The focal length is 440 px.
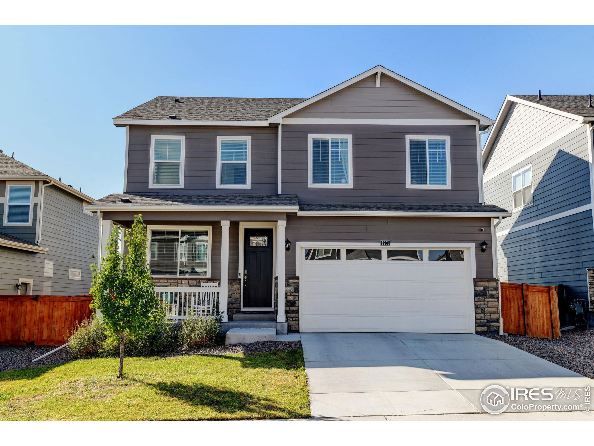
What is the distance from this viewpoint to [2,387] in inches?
255

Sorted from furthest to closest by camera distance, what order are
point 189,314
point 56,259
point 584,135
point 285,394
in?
1. point 56,259
2. point 584,135
3. point 189,314
4. point 285,394

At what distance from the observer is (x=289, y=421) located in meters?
4.96

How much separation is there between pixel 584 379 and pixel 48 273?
15.6m

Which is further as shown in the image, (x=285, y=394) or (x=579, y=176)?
(x=579, y=176)

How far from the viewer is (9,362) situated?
8.42 m

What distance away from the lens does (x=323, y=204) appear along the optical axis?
434 inches

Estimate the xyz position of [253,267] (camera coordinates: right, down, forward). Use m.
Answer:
(-1.13, 1.15, 11.32)

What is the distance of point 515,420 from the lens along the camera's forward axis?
5.02 metres

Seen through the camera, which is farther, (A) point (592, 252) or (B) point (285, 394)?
(A) point (592, 252)

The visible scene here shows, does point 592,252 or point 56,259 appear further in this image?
point 56,259

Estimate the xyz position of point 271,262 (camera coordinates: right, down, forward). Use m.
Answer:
(-0.67, 1.03, 11.34)

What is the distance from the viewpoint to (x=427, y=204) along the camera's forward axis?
11078 millimetres

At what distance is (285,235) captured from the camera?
1072cm

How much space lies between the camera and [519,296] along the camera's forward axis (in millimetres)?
10969

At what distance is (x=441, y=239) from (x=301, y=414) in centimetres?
688

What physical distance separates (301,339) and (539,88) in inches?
471

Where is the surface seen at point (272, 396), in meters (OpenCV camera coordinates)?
(-0.32, 2.28, 5.75)

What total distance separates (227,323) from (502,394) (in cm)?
602

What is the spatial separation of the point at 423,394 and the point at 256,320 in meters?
5.48

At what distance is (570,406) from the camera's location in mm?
5379

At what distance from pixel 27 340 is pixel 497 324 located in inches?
437

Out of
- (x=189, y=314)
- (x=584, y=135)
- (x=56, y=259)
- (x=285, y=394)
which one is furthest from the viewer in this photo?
(x=56, y=259)
